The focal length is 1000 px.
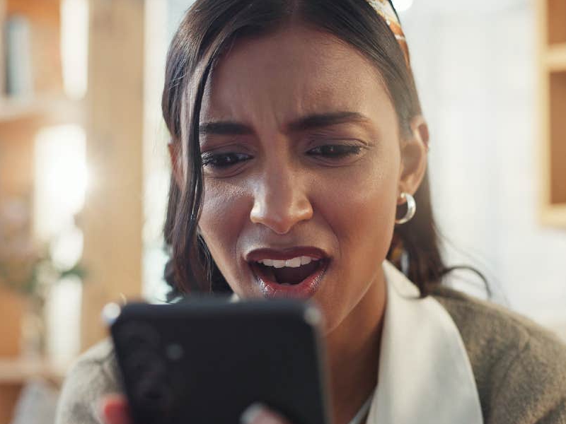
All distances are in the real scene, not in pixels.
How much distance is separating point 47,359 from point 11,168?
2.60ft

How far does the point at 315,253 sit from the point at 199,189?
129 mm

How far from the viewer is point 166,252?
122cm

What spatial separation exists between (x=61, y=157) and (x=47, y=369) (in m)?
0.85

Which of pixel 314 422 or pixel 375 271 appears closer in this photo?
pixel 314 422

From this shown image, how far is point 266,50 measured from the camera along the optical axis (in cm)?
95

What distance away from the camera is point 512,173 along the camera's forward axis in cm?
319

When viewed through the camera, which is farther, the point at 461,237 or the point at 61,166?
the point at 61,166

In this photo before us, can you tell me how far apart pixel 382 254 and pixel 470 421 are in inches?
7.9

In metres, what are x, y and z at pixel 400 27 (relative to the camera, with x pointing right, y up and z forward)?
(0.13, 0.20, 1.09)

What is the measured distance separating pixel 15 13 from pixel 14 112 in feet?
1.33

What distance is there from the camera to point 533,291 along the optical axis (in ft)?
10.2

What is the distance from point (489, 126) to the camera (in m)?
3.23

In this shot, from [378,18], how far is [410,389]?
1.30ft

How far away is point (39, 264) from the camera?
10.8 feet

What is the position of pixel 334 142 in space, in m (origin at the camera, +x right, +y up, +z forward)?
(0.05, 0.07, 0.94)

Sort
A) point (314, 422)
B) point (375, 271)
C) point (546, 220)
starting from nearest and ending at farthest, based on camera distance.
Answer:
1. point (314, 422)
2. point (375, 271)
3. point (546, 220)

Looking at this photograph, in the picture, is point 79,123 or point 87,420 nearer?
point 87,420

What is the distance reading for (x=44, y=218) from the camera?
3.83 m

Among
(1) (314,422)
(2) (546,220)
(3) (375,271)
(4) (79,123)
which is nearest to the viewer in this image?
(1) (314,422)

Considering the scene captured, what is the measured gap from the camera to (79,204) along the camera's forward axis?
147 inches

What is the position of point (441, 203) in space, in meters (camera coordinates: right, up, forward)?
(0.51, 0.03, 3.22)

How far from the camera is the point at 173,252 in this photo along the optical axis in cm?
110
